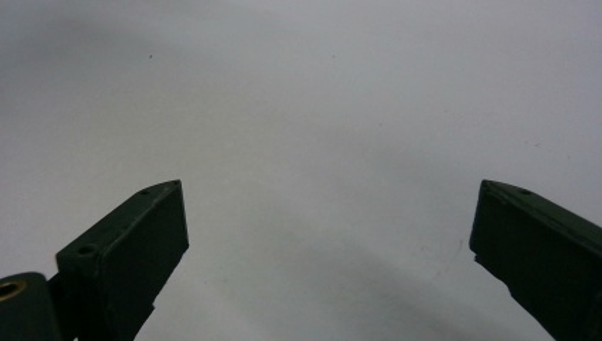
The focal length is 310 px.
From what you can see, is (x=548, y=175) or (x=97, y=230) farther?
(x=548, y=175)

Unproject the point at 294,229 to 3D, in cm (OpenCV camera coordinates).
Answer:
(-0.2, 2.8, 15.0)

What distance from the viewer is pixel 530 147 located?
0.168m

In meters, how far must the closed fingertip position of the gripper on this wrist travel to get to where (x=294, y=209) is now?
0.047

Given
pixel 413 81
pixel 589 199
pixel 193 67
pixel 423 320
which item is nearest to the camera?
pixel 423 320

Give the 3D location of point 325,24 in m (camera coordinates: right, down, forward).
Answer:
(0.023, -0.130, 0.272)

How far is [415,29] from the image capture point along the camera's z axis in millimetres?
254

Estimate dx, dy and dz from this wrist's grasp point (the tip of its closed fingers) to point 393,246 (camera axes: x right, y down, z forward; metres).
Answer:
(0.034, 0.026, 0.028)

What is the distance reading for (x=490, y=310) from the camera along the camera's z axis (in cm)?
12.0

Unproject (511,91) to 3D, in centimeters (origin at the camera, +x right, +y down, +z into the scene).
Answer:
(13.7, -5.1, 19.7)

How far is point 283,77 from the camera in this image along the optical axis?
0.229m

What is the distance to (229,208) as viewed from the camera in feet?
0.528

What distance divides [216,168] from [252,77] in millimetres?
88

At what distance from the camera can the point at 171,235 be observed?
0.273 ft

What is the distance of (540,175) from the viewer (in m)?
0.156

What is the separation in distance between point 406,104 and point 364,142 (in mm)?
44

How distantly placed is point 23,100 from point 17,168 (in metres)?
0.083

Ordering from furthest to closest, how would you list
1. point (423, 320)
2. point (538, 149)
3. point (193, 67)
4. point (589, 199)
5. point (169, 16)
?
1. point (169, 16)
2. point (193, 67)
3. point (538, 149)
4. point (589, 199)
5. point (423, 320)

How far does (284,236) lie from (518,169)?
0.126 metres

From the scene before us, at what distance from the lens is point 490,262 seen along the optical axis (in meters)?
0.085

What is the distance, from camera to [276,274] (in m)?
0.137

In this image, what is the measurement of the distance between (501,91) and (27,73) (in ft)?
1.240

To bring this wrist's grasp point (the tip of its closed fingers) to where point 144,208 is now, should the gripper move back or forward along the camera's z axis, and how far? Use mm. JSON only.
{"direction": "back", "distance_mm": 39}

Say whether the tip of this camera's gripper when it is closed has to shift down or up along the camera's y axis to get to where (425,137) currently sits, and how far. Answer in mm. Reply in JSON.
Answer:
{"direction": "up", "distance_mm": 28}

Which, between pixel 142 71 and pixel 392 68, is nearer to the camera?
pixel 392 68

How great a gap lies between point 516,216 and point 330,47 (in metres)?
0.207

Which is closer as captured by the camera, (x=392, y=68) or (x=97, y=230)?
(x=97, y=230)
